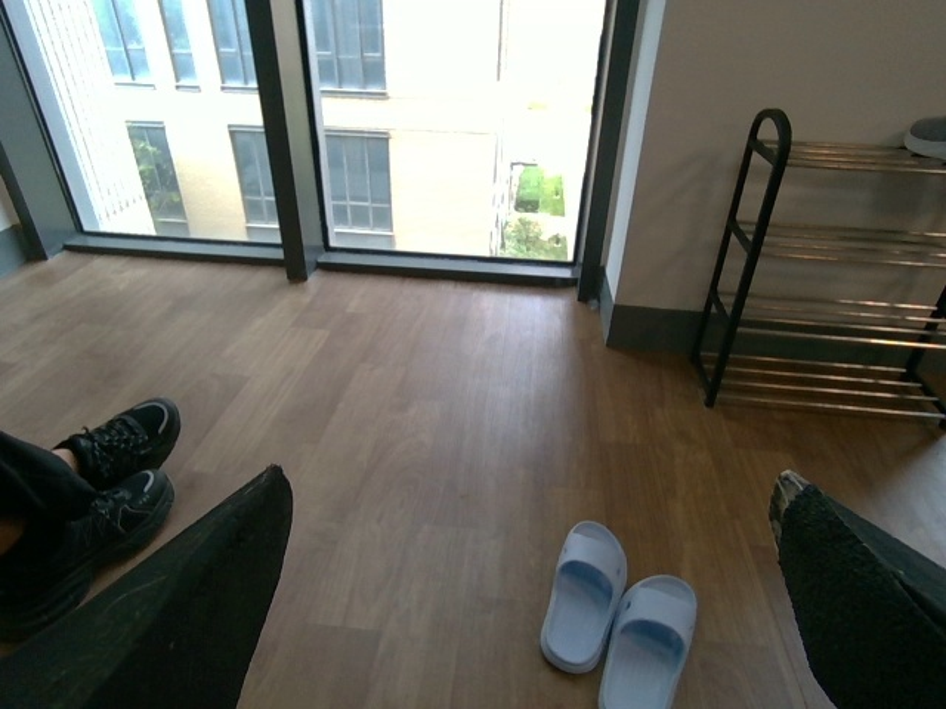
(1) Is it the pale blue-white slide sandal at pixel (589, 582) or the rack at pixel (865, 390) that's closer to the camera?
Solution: The closer one is the pale blue-white slide sandal.
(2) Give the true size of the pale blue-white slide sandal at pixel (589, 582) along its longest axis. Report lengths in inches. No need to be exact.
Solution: Probably 7 inches.
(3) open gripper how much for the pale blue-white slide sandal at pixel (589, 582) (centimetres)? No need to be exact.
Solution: About 7 centimetres.
